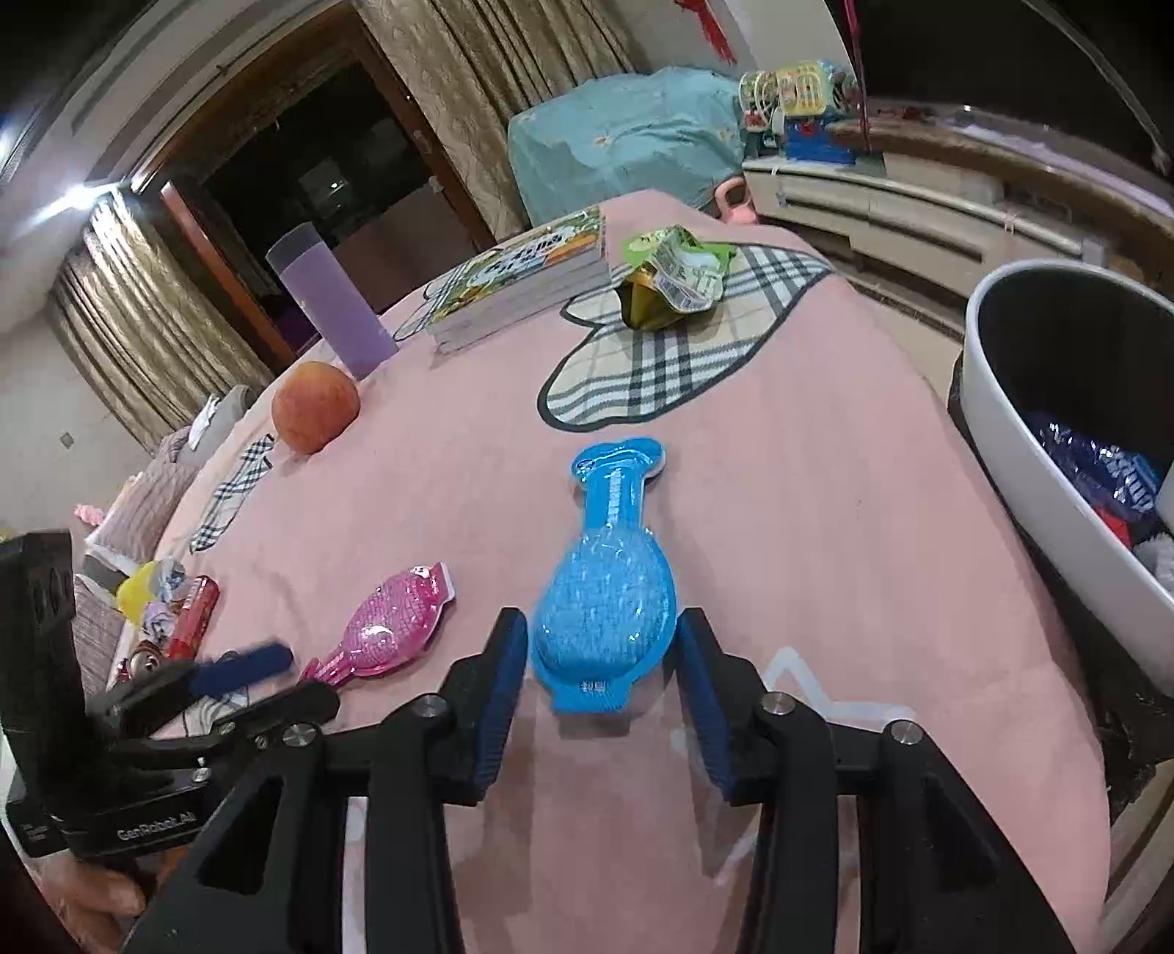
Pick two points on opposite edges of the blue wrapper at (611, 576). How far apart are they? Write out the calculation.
Physical size ≈ 3.5 cm
Opposite edges: (552, 576), (672, 576)
Size in pixels = 672 - 552 = 120 px
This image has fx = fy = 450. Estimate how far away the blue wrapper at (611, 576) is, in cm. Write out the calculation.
Distance = focal length * physical size / size in pixels = 450 * 3.5 / 120 = 13.1 cm
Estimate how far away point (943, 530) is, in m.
0.101
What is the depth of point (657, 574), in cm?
12.5
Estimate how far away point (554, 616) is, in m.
0.123
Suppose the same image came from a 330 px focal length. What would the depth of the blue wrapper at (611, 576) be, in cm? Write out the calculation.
Distance = focal length * physical size / size in pixels = 330 * 3.5 / 120 = 9.6 cm
